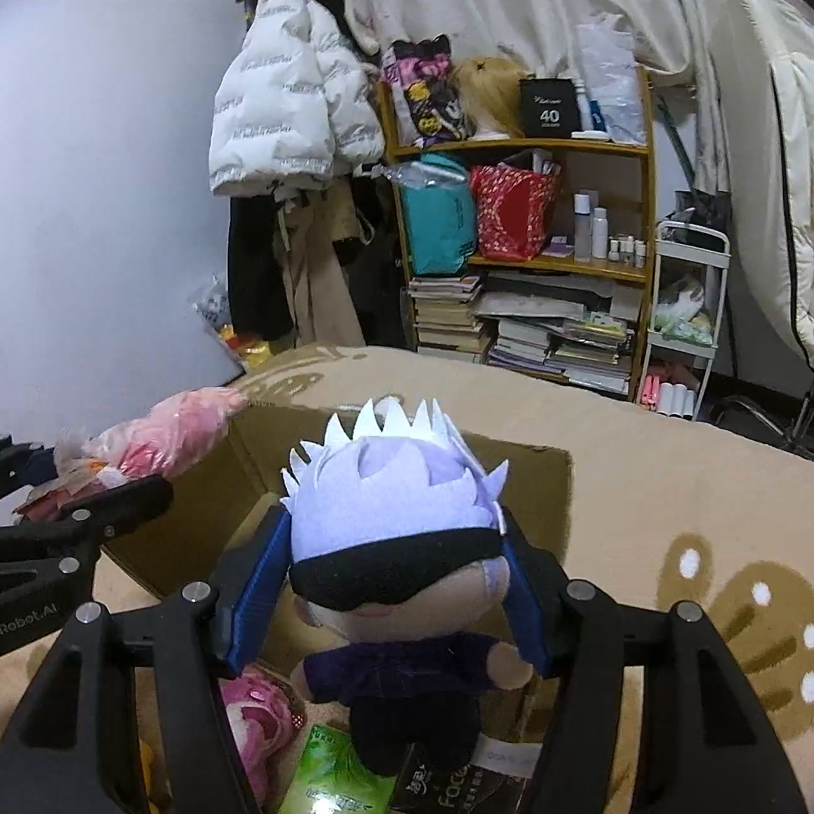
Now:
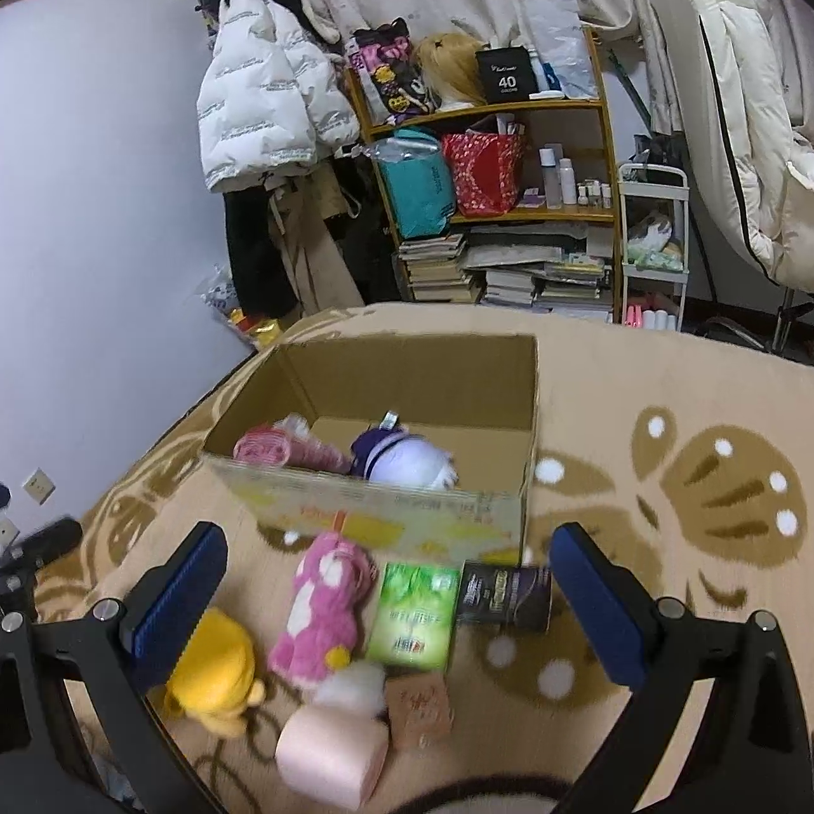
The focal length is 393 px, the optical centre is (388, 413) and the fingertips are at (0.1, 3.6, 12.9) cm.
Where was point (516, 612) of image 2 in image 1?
out of view
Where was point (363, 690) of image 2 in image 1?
out of view
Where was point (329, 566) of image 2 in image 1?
[235, 721]
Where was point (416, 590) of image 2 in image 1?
[344, 770]
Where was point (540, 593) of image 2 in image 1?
[507, 795]
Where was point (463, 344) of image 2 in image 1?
[479, 447]
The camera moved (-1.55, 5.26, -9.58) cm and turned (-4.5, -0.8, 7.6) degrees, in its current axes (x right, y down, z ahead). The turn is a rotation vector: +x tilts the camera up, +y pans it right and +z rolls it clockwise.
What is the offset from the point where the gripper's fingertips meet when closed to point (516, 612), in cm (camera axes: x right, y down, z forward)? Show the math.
Match in image 1: out of view, so can't triangulate
Depth ≈ 22.5 cm
Right of the camera ≈ 8.4 cm
Down from the camera ≈ 13.1 cm
Offset = (right, down, depth) - fingertips = (8.4, 13.1, 22.5) - (0.1, 3.6, 12.9) = (8.3, 9.5, 9.6) cm
Would the fingertips close on that exact spot? no
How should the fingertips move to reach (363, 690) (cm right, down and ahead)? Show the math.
Match in image 1: out of view, so can't triangulate
Depth ≈ 19.6 cm
Right of the camera ≈ -1.5 cm
Down from the camera ≈ 16.9 cm
Offset = (right, down, depth) - fingertips = (-1.5, 16.9, 19.6) - (0.1, 3.6, 12.9) = (-1.6, 13.3, 6.7) cm
Would the fingertips close on that exact spot? no
